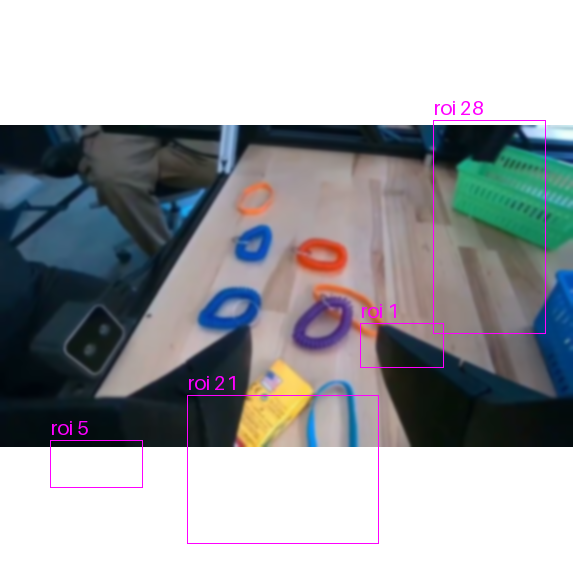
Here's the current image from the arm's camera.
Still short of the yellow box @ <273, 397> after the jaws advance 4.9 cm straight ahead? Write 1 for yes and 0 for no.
1

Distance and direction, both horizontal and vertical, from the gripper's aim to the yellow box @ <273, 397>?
2.5 cm left, then 9.4 cm down

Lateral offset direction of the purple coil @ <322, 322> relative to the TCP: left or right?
right

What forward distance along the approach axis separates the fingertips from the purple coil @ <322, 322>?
14.5 cm

